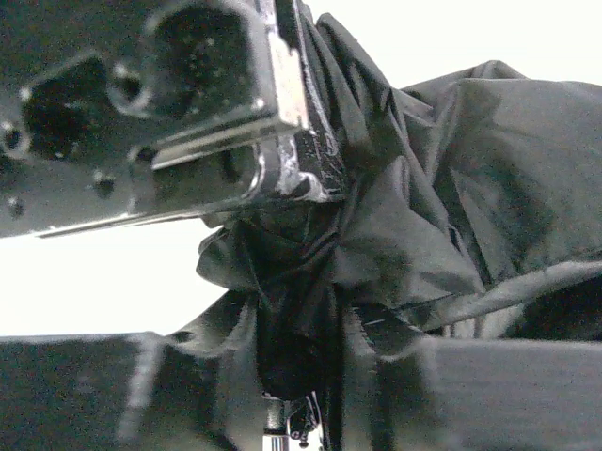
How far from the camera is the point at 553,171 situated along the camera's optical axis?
128 millimetres

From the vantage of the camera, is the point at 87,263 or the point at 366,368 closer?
the point at 366,368

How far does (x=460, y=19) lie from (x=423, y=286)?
143 mm

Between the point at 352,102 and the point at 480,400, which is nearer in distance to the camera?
the point at 480,400

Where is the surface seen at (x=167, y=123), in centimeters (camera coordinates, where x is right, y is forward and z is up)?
(-1.9, 5.0, 1.4)

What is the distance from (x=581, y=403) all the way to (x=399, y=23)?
0.595 feet

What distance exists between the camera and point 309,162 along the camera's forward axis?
0.315 ft

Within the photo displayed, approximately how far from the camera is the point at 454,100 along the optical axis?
0.141 meters

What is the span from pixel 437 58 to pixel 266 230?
13.0 centimetres

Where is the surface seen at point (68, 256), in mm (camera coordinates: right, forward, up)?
(-91, 140, -11)

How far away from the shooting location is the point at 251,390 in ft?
0.269

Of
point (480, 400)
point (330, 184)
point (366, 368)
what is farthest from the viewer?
point (330, 184)

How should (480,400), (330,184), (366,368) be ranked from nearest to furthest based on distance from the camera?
(480,400) → (366,368) → (330,184)

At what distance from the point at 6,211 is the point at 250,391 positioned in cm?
5.9

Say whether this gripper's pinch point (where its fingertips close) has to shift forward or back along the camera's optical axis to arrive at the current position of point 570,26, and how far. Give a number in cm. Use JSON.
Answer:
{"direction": "forward", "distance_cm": 4.5}

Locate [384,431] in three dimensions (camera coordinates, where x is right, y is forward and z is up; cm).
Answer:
(1.3, 6.0, -3.4)

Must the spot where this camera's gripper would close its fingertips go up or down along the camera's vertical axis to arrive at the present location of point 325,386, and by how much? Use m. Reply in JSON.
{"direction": "down", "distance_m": 0.032}

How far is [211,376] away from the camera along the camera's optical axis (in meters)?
0.049

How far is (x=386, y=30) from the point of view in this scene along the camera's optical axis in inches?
6.70

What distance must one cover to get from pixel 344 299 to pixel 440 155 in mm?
72

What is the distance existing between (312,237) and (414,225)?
0.107 ft

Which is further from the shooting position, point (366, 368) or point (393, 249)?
point (393, 249)

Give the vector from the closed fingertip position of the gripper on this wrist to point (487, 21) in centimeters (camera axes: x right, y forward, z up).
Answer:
(9.3, 3.4, 12.2)

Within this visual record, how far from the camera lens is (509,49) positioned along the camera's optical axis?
18.8 centimetres

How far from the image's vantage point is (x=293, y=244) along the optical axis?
114 millimetres

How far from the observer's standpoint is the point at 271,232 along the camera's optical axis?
116 millimetres

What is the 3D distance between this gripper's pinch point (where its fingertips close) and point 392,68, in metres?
0.105
